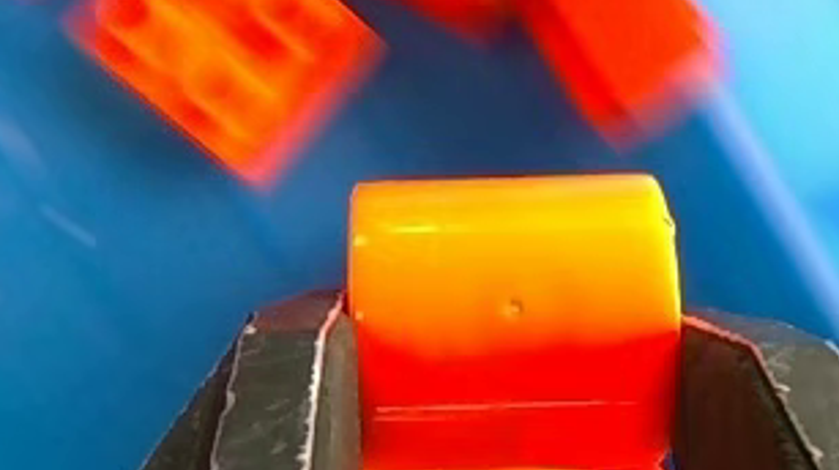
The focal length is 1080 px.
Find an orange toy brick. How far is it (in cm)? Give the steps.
Position in the image: (515, 304)
Opposite edges: (356, 322), (679, 322)
Size in the image = 679 - 356 = 323 px
True size: about 3.0 cm
Distance = focal length * true size / size in the image = 1080 * 3.0 / 323 = 10.0 cm
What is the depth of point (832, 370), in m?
0.081
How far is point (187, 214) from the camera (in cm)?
16.3
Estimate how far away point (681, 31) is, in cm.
15.9
